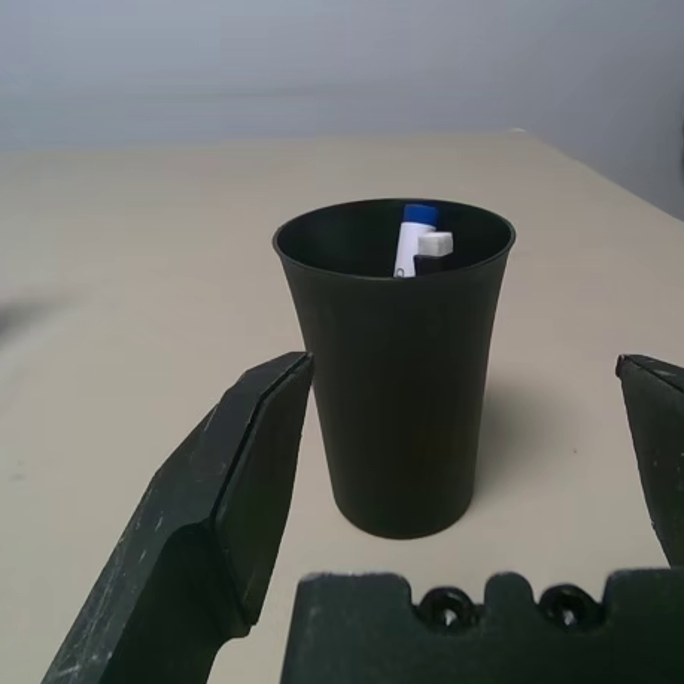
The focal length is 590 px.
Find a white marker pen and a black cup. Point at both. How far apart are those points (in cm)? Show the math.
White marker pen: pixel (410, 246), depth: about 23.4 cm
Black cup: pixel (394, 388), depth: about 19.6 cm
Offset in the image plane: about 5.3 cm
Depth offset = 23.4 - 19.6 = 3.8 cm
Distance = sqrt(offset in the image plane^2 + depth offset^2) = sqrt(5.3^2 + 3.8^2) = 6.5 cm
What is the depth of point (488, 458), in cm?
26.9
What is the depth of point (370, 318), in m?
0.18
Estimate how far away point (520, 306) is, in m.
0.41
